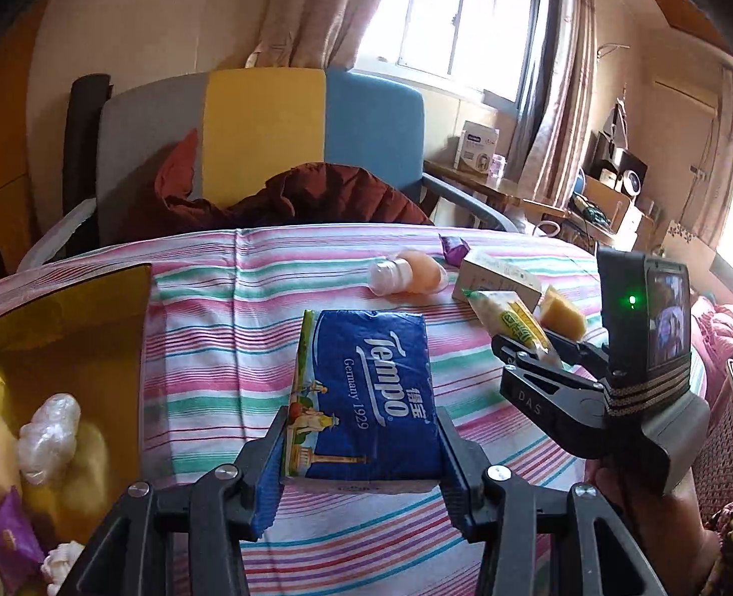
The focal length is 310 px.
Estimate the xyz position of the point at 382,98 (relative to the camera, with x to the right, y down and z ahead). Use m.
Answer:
(0.057, -0.693, 0.903)

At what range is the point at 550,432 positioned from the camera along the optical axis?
0.129 metres

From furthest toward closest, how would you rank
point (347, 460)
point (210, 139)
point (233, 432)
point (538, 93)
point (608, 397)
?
point (538, 93) → point (210, 139) → point (233, 432) → point (608, 397) → point (347, 460)

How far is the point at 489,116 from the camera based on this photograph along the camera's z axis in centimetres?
135.9

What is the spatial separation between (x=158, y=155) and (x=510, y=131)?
5.605 feet

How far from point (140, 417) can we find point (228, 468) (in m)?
0.074

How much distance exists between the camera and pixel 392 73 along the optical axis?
110.2 centimetres

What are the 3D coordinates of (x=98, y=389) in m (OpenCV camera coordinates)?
(-0.207, 0.063, 0.162)

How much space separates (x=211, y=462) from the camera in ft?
0.470

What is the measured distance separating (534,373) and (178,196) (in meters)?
0.796

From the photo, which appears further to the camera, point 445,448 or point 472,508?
point 445,448

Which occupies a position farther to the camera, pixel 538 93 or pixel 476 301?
pixel 538 93

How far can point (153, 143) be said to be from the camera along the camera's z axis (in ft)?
2.213

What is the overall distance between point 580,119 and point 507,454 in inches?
75.54

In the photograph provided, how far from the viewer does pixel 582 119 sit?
121.8cm

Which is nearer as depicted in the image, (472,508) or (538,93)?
(472,508)

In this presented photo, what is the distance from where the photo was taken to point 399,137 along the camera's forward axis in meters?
0.972

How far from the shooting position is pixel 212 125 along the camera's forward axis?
0.731 metres

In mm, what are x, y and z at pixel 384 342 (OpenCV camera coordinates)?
(7, 17, 117)

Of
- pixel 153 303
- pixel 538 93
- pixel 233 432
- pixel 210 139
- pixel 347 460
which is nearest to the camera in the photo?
pixel 347 460

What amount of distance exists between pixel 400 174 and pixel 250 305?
894mm

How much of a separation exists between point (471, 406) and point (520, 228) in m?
1.108

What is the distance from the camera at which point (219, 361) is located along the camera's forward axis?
0.690 feet
